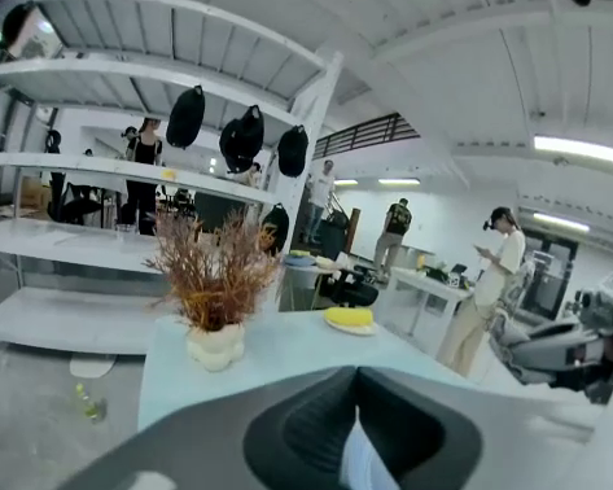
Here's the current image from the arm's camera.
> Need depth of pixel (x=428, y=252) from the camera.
3.77 m.
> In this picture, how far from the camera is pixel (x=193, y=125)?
0.76 m.
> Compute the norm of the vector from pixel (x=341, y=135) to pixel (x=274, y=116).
5.29 m.
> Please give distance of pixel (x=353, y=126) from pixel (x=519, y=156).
4.29 m.
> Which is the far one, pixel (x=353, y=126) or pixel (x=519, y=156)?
Pixel (x=353, y=126).
